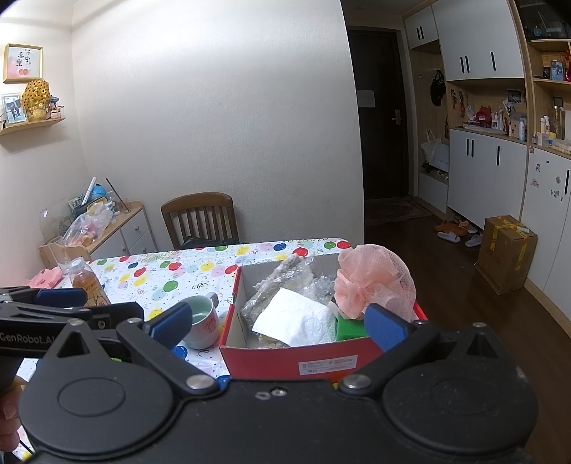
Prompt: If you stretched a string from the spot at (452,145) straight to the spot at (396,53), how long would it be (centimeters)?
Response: 128.6 cm or so.

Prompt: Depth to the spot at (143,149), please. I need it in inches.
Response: Somewhere near 49.0 in.

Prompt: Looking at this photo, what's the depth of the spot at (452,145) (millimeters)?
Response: I'd say 1896 mm.

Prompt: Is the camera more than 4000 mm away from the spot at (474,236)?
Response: No.

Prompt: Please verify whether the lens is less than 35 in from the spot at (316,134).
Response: No.

